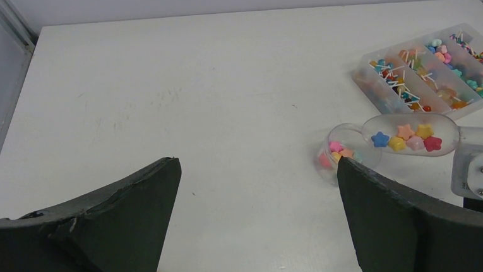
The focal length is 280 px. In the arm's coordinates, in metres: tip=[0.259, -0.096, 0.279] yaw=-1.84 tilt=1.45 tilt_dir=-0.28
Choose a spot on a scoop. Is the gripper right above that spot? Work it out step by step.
Scoop: pixel (454, 135)
Going straight down, the gripper lands at: (243, 248)
Offset right in the image ≈ 0.251 m
Offset up in the image ≈ 0.110 m
Image right, in the arm's axes = (cos(yaw), sin(yaw)) = (cos(-1.84), sin(-1.84)) = (-0.266, -0.964)
Image up, in the arm's axes = (-sin(yaw), cos(yaw)) = (0.964, -0.266)
Move = offset right · image right + offset up · image up = 0.251 · (-0.266, -0.964) + 0.110 · (0.964, -0.266) = (0.039, -0.271) m
Goal = tip + move = (0.259, -0.096) + (0.039, -0.271) = (0.298, -0.367) m
Distance to move = √(0.039² + (-0.271)²) = 0.274 m
Lined up (within 0.02 m)? 0.274 ≥ 0.02, so no
